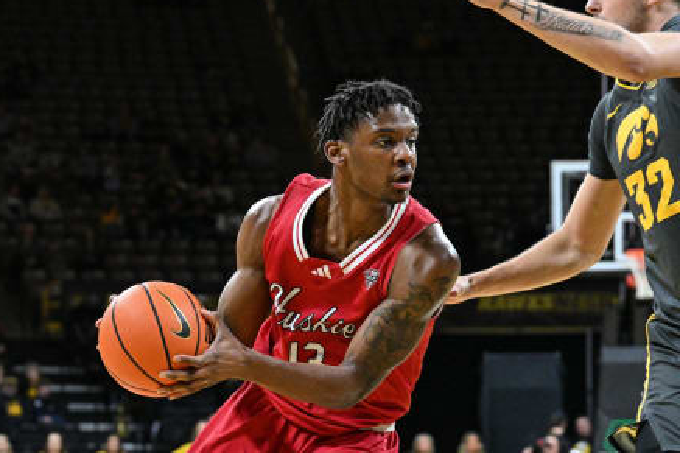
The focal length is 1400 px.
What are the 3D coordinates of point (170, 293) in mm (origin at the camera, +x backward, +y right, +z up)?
(-4328, -519, -205)

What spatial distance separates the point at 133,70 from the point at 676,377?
2190 centimetres

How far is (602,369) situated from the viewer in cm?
1262

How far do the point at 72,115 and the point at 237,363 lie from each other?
2047 cm

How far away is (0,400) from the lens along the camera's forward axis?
702 inches

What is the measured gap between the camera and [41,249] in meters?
21.3

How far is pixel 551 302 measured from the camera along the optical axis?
19.7m

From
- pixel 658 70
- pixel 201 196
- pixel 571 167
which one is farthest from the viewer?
pixel 201 196

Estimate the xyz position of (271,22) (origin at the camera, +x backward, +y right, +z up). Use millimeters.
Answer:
(-26880, -1304, 3887)

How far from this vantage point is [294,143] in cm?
2456

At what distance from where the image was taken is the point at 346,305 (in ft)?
14.7

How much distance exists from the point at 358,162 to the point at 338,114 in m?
0.18

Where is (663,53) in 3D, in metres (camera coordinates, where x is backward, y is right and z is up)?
(-3.50, 0.81, 0.43)

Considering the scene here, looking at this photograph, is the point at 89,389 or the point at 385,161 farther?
the point at 89,389

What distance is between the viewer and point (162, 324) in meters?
4.14

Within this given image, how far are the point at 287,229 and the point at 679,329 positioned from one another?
1.31m

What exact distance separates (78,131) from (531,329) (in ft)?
27.4

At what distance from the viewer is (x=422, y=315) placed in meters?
4.37

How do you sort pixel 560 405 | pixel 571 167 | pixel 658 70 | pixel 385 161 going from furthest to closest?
pixel 560 405
pixel 571 167
pixel 385 161
pixel 658 70

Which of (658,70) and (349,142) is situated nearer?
(658,70)

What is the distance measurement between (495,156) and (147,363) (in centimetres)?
1946

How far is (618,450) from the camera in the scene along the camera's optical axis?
407 cm
